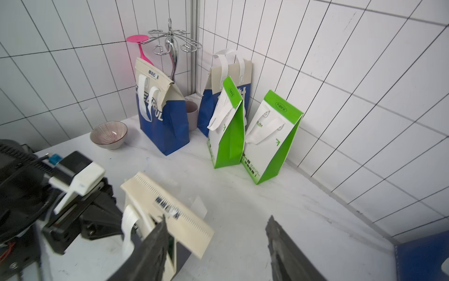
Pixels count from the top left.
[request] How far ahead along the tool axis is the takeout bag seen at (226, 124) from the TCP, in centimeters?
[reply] About 34.8 cm, forward only.
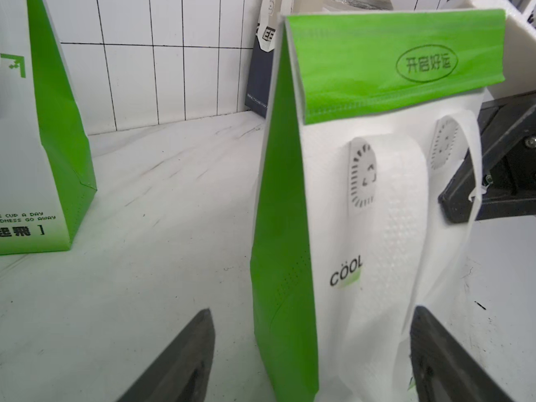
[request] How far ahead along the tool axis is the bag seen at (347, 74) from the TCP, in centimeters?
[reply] About 3.2 cm, forward only.
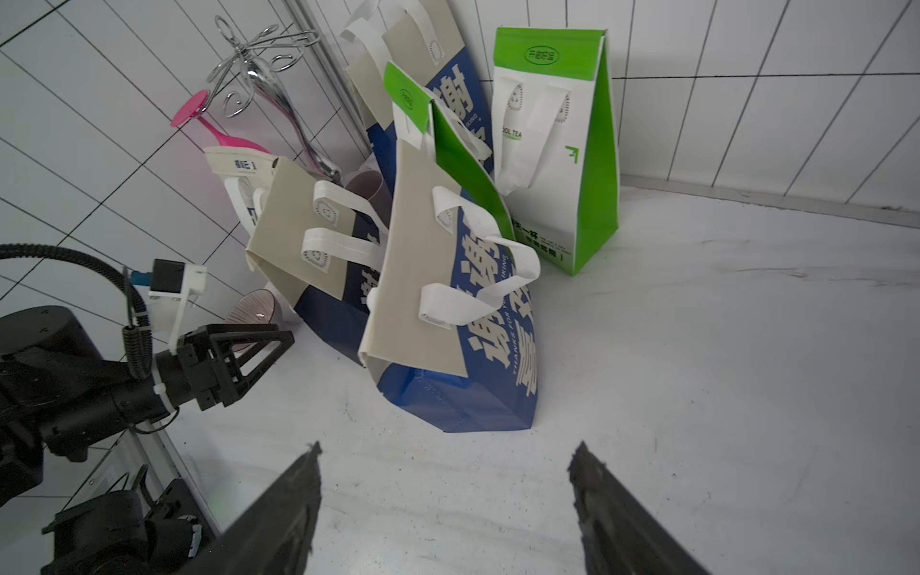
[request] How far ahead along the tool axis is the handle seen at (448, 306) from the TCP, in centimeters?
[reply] About 14.5 cm, forward only.
